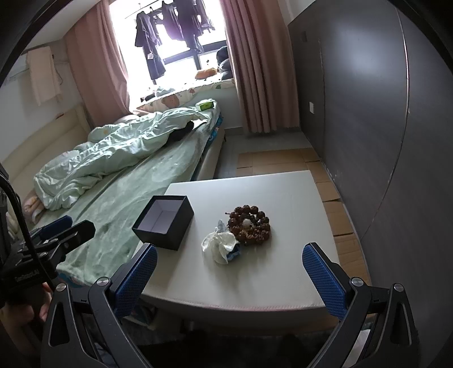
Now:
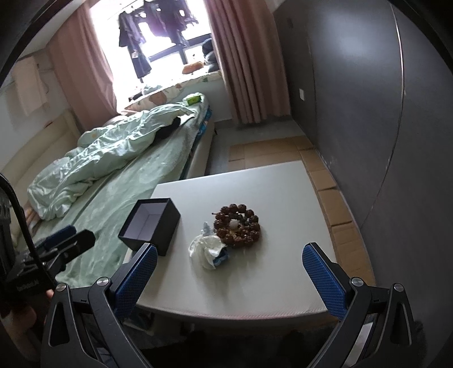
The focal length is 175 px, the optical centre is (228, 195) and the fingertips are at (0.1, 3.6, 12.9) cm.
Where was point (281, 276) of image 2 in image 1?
[288, 273]
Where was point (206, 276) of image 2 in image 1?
[219, 270]
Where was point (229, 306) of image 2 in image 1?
[239, 298]
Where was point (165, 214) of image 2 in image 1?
[181, 210]
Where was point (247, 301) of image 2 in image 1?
[256, 294]
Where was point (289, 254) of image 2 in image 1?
[295, 253]
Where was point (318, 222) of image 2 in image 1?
[322, 226]
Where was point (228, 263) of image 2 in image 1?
[239, 258]
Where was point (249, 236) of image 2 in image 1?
[260, 234]
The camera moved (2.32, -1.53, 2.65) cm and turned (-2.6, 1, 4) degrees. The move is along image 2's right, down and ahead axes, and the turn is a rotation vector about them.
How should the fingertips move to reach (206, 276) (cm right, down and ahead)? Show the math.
In image 1: (219, 270)
Lens distortion: small
Corrected for the turn = (219, 270) rotated by (2.6, -1, -4) degrees = (221, 261)
Parallax in x = 221 - 206 = 15 px
Pixels from centre = 221 - 228 = -7 px
Depth = (focal length * move right - pixels from centre * move ahead) / parallax = (175 * 2.32 - (-7) * 2.65) / 15 = (406 - (-18.55)) / 15 = 424.55 / 15 = 28.3 cm
Right of the camera ~ -3.9 cm
Down from the camera ~ 14.5 cm
From the fingertips = (right, down, depth) - fingertips = (-3.9, 14.5, 28.3) - (0.1, 3.6, 12.9) = (-4.0, 10.9, 15.4) cm
Between the fingers? no
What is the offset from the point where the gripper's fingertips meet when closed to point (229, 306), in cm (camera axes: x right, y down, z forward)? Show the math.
In image 1: (239, 298)
Lens distortion: too large to triangulate
Estimated depth ~ 22.7 cm
Right of the camera ~ 0.1 cm
Down from the camera ~ 17.0 cm
From the fingertips = (right, down, depth) - fingertips = (0.1, 17.0, 22.7) - (0.1, 3.6, 12.9) = (0.0, 13.4, 9.8) cm
Between the fingers? no
